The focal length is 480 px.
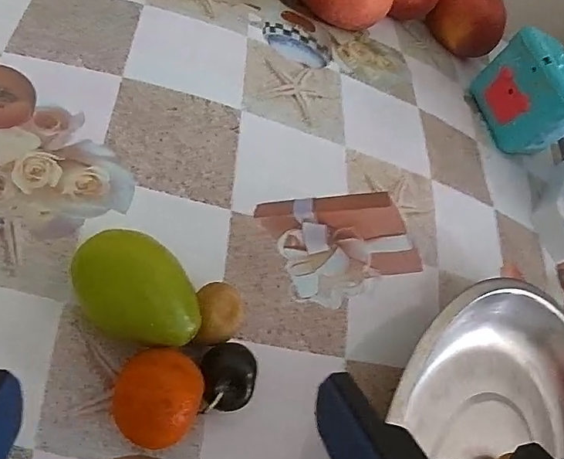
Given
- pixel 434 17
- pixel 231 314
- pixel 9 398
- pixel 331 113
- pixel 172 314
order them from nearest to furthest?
pixel 9 398, pixel 172 314, pixel 231 314, pixel 331 113, pixel 434 17

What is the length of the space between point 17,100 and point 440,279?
0.25m

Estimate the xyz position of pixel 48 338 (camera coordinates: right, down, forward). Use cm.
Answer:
(-9.0, 4.3, 16.6)

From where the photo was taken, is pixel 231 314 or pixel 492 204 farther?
pixel 492 204

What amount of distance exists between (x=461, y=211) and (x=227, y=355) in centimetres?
20.4

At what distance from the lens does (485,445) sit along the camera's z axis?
0.24 meters

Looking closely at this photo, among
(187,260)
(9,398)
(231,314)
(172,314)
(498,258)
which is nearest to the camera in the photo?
(9,398)

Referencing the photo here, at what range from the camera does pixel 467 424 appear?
244mm

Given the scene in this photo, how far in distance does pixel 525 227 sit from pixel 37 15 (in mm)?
370

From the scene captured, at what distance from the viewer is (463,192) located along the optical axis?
1.038ft

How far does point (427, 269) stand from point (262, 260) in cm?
10.7

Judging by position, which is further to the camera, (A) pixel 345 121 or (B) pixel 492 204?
(B) pixel 492 204

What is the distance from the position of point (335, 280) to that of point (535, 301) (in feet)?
0.45

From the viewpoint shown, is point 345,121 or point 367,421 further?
point 345,121

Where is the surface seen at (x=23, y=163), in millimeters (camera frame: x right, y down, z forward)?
(-115, -31, 189)

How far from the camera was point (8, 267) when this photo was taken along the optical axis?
169mm

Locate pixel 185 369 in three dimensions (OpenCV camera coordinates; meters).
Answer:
(-0.032, 0.049, 0.158)

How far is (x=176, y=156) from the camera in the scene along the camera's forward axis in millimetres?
225

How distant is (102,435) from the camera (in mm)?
161

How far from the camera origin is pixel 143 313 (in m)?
0.16

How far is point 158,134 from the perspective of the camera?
225 millimetres

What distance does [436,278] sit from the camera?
0.891ft

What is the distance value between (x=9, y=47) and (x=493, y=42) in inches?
15.32
